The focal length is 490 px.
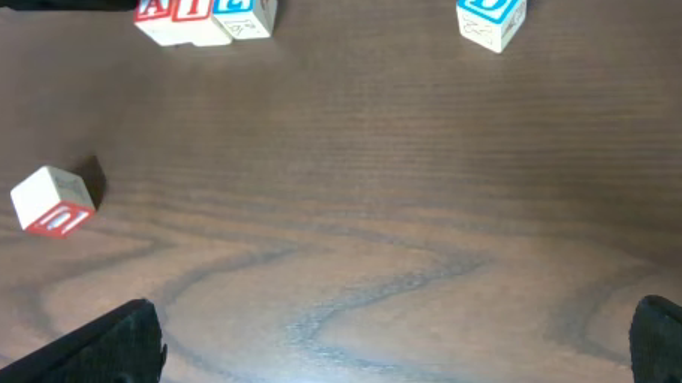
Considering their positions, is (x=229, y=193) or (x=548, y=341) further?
(x=229, y=193)

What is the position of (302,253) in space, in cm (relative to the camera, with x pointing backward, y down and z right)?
(-28.7, 3.5, -2.1)

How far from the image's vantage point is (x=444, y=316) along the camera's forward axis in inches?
9.99

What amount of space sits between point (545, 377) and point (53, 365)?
0.220 metres

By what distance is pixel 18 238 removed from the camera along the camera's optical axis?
0.353 meters

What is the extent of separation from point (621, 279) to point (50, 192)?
0.330m

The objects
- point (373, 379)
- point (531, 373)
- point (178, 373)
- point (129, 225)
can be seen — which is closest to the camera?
point (531, 373)

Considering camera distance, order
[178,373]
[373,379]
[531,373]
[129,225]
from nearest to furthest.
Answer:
1. [531,373]
2. [373,379]
3. [178,373]
4. [129,225]

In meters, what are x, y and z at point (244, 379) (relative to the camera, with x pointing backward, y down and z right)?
(-0.279, 0.102, -0.052)

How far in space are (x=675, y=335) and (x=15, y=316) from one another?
0.374 m

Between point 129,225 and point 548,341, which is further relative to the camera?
point 129,225

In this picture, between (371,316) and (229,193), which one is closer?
(371,316)

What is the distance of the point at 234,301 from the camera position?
0.293m

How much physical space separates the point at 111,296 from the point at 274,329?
0.112m

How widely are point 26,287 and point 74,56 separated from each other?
0.173 meters

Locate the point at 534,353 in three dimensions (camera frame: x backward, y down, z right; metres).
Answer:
(-0.236, 0.080, 0.096)

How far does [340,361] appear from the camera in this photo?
26.5 centimetres

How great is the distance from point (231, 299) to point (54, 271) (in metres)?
0.130

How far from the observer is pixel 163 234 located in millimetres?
319

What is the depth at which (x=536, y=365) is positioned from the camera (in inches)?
9.23

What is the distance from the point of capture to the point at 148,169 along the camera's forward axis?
0.336 metres

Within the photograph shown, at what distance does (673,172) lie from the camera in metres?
0.235

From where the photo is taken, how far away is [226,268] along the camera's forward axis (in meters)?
0.300
